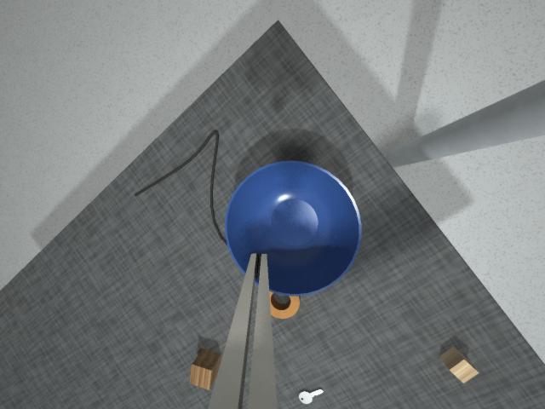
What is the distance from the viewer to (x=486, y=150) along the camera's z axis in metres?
1.064

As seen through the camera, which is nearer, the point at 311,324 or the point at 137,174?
the point at 311,324

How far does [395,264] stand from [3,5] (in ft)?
9.279

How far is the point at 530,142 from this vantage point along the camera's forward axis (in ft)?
3.370

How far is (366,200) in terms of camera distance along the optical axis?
32.8cm

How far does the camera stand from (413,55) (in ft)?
3.576

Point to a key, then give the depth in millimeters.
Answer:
[308, 395], 371 millimeters

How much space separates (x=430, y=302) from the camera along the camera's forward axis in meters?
0.323

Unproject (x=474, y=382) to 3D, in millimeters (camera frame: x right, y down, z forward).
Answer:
(291, 255, 321)

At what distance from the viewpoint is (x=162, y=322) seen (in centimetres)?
42.2

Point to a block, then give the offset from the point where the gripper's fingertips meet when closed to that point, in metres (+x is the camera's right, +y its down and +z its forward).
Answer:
[458, 365], offset (0.260, 0.177, 0.134)

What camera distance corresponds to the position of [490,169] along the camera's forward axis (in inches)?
42.03

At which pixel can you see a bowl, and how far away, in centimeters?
(294, 227), 35.0 centimeters

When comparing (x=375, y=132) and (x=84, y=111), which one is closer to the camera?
(x=375, y=132)

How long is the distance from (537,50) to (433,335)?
1.450m

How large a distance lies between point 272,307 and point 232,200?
183 mm

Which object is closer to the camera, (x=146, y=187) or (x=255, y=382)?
(x=255, y=382)

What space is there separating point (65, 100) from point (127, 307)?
5.974 ft

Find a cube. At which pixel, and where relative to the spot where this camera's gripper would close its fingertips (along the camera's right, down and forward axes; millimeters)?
(205, 369), offset (-101, 233, 203)

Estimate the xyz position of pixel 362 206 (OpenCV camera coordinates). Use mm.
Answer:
(133, 3, 330)

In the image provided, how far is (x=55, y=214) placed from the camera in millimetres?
1640
